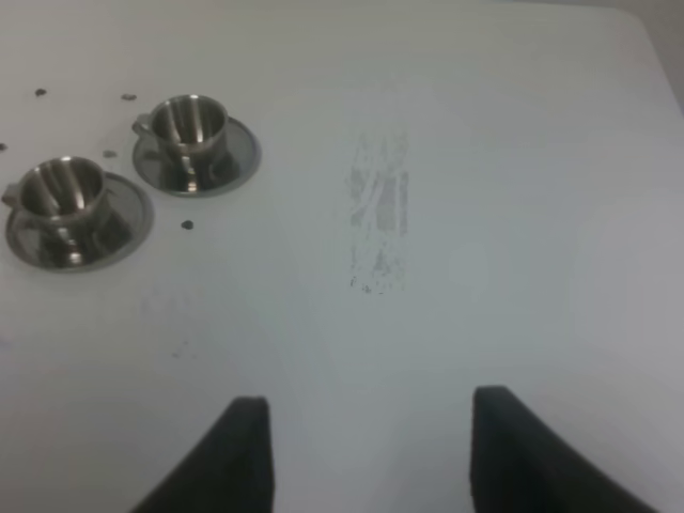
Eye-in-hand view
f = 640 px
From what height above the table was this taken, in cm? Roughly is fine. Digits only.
35

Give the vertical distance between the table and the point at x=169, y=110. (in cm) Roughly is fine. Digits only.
4

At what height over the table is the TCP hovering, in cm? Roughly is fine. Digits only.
24

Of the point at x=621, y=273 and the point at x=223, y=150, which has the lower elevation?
point at x=621, y=273

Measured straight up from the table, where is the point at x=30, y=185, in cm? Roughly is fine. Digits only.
4

